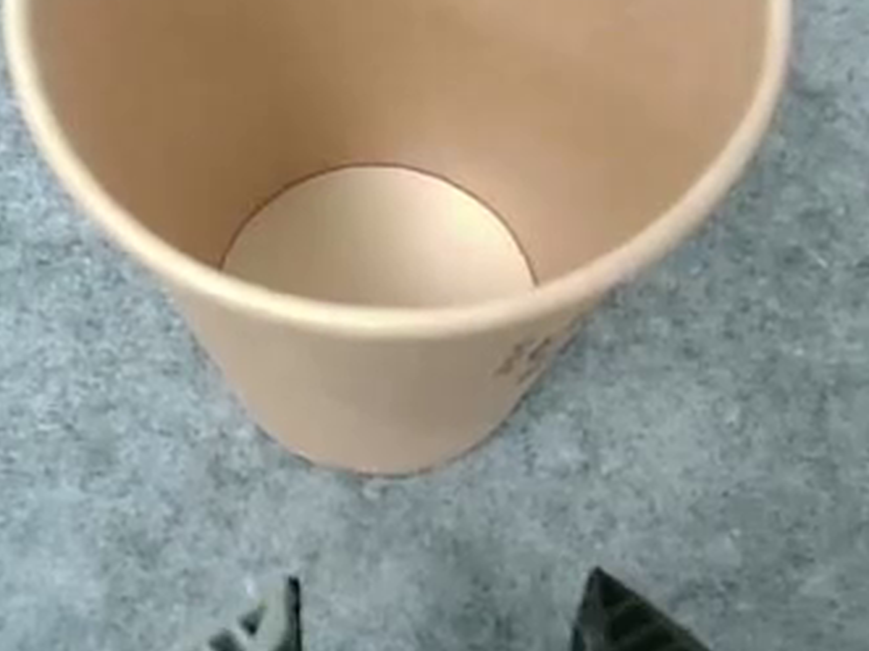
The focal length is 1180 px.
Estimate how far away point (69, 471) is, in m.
0.19
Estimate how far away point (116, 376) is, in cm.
19.1
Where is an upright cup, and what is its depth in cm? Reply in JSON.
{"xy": [384, 132], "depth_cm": 19.2}
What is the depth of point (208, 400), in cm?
19.1
